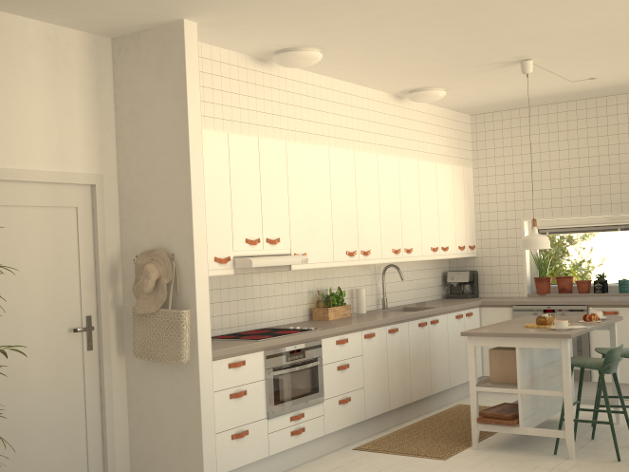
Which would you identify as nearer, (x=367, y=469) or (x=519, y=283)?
(x=367, y=469)

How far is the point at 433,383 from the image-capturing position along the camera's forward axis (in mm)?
7633

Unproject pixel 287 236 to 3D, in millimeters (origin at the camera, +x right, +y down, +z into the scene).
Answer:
(-198, 7, 6208)

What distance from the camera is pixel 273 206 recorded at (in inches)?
239

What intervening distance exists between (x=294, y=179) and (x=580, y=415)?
3274 mm

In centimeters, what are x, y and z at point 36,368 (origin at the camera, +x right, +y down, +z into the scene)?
(-158, 75, 468)

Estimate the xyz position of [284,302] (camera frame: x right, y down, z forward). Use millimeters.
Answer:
(-244, 530, 6705)

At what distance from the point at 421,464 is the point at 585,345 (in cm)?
289

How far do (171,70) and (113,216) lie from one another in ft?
3.19

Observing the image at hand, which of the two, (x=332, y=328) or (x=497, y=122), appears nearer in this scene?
(x=332, y=328)

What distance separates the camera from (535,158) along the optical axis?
8.87 meters

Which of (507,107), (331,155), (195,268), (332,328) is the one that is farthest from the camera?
(507,107)

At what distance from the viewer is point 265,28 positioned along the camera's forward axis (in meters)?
5.23

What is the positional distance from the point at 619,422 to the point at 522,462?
1512 mm

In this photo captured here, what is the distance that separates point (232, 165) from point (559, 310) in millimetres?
3973

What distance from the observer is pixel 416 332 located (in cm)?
739

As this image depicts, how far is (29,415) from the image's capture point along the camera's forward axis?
15.2 ft

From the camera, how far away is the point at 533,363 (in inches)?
249

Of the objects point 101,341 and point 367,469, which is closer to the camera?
point 101,341

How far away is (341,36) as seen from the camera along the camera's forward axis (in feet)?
18.2

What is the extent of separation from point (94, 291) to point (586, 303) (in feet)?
16.0

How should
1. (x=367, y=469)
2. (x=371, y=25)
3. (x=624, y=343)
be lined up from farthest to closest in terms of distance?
(x=624, y=343) > (x=367, y=469) > (x=371, y=25)

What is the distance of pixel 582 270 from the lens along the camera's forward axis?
869 cm
